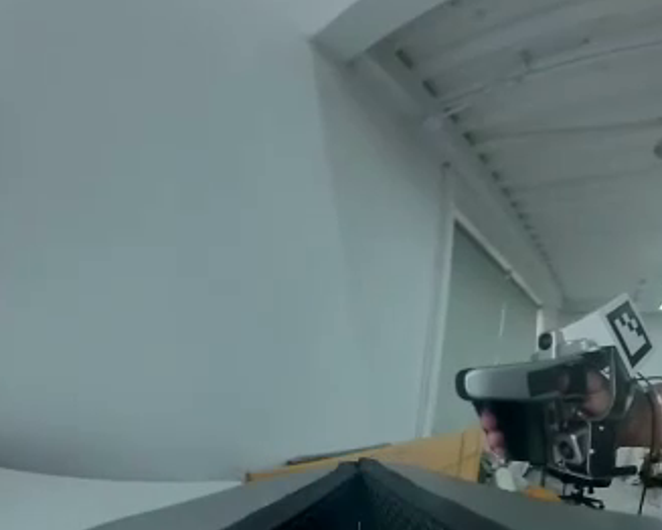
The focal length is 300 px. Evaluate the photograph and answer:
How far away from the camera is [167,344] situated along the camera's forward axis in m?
0.764

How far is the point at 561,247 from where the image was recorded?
2.822 metres

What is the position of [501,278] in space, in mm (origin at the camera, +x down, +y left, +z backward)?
(101, -1743, -2891)

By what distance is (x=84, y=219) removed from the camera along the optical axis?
0.662 meters

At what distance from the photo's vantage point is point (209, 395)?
0.819m

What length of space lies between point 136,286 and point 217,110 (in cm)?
60.4

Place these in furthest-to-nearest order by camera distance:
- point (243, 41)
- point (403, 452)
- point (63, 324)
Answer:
point (403, 452) > point (243, 41) > point (63, 324)

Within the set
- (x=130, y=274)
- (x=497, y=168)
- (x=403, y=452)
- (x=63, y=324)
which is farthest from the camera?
(x=497, y=168)

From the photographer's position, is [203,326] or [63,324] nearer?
[63,324]

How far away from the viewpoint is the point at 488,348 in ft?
8.462

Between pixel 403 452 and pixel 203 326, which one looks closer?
pixel 203 326

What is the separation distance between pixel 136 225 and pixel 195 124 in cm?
36.4

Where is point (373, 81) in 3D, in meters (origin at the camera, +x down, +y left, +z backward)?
(-0.916, -0.203, -1.428)

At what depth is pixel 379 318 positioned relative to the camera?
53.27 inches

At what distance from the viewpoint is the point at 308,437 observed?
1.026 m

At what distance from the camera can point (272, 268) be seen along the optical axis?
101.5 cm

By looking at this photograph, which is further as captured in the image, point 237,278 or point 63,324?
point 237,278

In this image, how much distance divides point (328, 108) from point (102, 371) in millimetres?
1254

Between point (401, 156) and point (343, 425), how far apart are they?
136.1cm

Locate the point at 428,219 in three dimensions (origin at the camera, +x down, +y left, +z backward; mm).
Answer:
(-269, -553, -1711)

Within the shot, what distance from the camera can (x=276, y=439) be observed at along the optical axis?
3.072 ft

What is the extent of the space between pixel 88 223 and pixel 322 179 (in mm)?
817

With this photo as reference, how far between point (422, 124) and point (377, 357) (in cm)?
128.7
